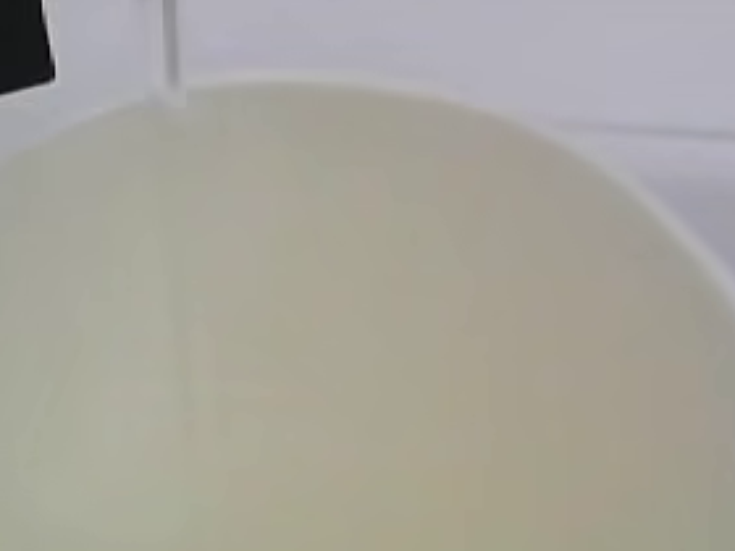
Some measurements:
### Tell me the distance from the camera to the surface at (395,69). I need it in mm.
It's 458 mm away.

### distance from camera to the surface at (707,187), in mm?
Approximately 394 mm.

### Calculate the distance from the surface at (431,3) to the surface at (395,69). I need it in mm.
Approximately 63 mm.

